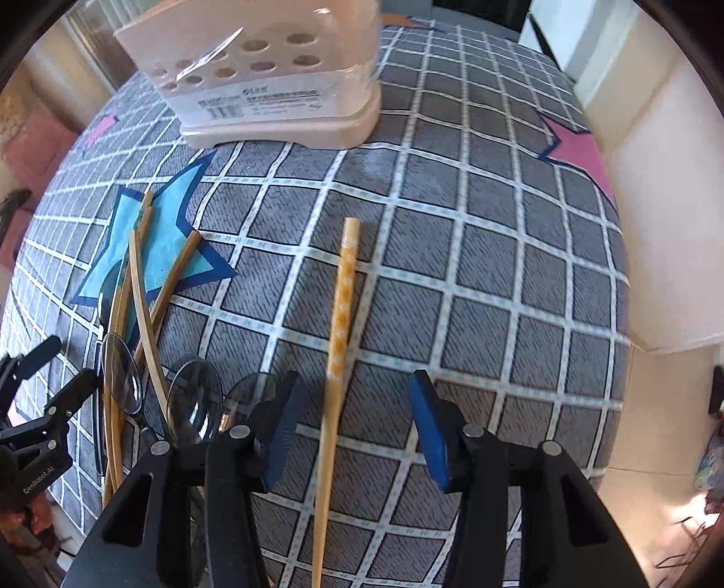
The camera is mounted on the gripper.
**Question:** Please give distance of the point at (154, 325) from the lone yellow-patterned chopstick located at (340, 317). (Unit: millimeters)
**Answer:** Approximately 114mm.

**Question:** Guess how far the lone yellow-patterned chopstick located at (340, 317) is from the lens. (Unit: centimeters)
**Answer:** Approximately 12.9cm.

